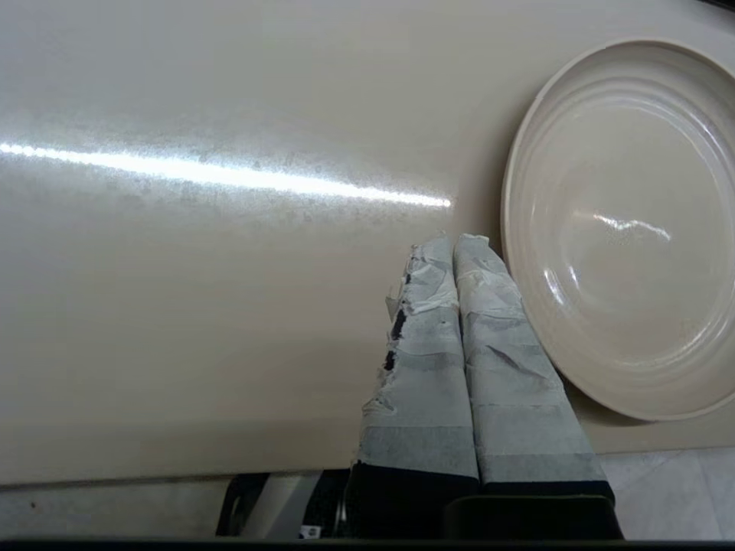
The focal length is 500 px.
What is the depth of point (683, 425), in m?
0.28
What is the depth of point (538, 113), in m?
0.24
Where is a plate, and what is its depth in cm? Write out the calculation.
Pixel: (652, 211)
Opposite edges: (587, 54), (721, 404)
Size in the image = sqrt((721 - 587)**2 + (404 - 54)**2) = 375 px
Physical size ~ 19.7 cm
Distance from the camera = focal length * physical size / size in the image = 500 * 19.7 / 375 = 26.3 cm
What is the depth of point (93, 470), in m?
0.19
